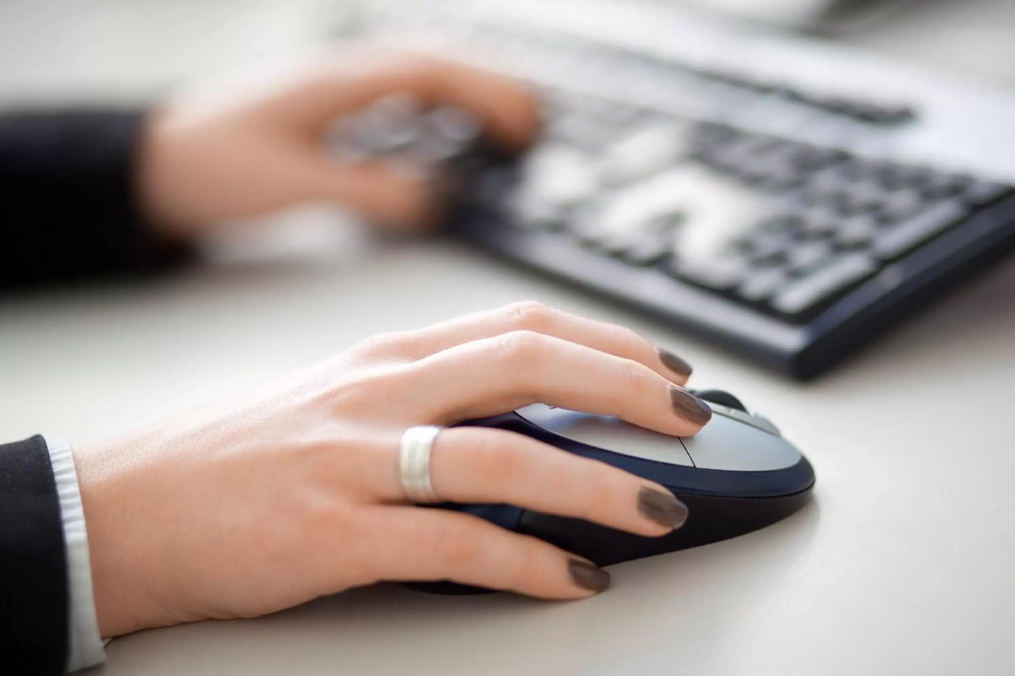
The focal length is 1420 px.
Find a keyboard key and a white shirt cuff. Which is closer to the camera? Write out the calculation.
Keyboard key: pixel (823, 282), depth ≈ 45.2 cm
White shirt cuff: pixel (76, 563), depth ≈ 37.8 cm
Compare the depths: 37.8 < 45.2
Closer: white shirt cuff
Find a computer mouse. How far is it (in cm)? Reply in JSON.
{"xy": [686, 466], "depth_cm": 37.9}
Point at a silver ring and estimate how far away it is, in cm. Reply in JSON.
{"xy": [417, 463], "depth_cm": 38.0}
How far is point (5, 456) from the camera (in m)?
0.393
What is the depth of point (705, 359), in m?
0.471
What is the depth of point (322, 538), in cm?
37.7
